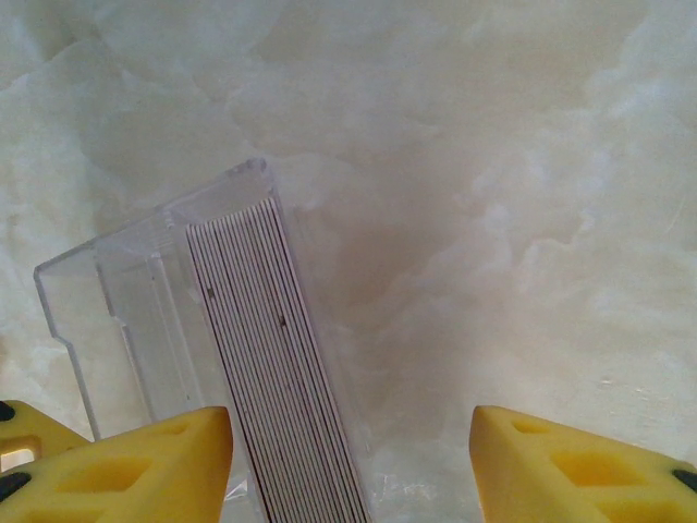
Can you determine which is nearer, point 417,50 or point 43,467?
point 43,467

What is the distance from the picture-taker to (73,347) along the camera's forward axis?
197 millimetres

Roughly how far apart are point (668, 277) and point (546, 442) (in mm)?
92

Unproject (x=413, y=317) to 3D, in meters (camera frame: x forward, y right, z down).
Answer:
(0.153, 0.023, 0.018)

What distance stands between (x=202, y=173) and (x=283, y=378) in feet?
0.38

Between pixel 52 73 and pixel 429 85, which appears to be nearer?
pixel 429 85

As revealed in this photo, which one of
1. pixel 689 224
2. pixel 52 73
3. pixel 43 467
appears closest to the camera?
pixel 43 467

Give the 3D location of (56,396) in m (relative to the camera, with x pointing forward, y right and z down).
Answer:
(0.202, -0.140, 0.062)

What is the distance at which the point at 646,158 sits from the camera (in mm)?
130

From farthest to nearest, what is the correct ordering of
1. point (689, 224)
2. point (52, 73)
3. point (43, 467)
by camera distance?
point (52, 73) > point (689, 224) > point (43, 467)

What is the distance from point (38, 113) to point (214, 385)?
14.7 centimetres

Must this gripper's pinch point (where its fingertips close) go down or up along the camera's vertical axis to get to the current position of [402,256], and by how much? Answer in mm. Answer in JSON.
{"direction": "up", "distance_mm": 39}

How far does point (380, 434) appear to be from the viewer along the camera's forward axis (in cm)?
16.0

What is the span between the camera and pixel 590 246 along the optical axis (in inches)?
5.37

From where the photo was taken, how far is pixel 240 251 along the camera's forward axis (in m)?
0.08

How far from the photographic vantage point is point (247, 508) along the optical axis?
7.01 inches

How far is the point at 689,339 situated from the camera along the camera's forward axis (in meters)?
0.13

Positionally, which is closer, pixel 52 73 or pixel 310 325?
pixel 310 325

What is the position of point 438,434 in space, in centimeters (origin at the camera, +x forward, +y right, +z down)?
(15.4, 3.2, 6.1)

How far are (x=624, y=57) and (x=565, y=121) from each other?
0.02 meters

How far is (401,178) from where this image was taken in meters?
0.15

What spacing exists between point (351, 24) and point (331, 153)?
4.6cm

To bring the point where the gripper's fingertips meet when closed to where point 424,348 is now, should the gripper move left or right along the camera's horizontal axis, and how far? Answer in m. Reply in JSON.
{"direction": "right", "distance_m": 0.026}

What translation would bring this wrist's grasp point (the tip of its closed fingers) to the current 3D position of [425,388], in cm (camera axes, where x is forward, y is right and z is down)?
(6.1, 2.7, 0.9)

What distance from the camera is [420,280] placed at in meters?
0.15

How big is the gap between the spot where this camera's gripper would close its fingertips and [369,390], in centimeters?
6.8
